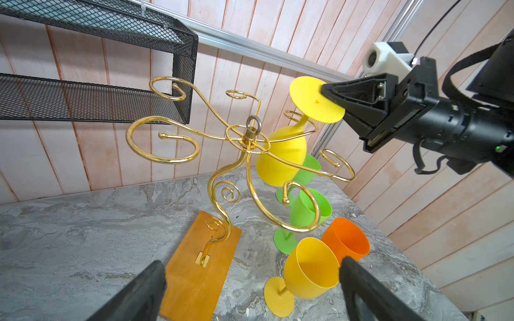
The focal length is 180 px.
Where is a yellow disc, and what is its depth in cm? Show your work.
Location: (327, 113)
Edge pixels: (298, 77), (331, 123)
Size in the image = sqrt((331 - 298)^2 + (123 - 77)^2) = 57 px
True size: about 7.0 cm
Depth = focal length * true size / size in the image = 180 * 7.0 / 57 = 22.1 cm
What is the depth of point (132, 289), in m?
0.073
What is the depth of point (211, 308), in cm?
33.1
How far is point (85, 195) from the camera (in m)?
0.419
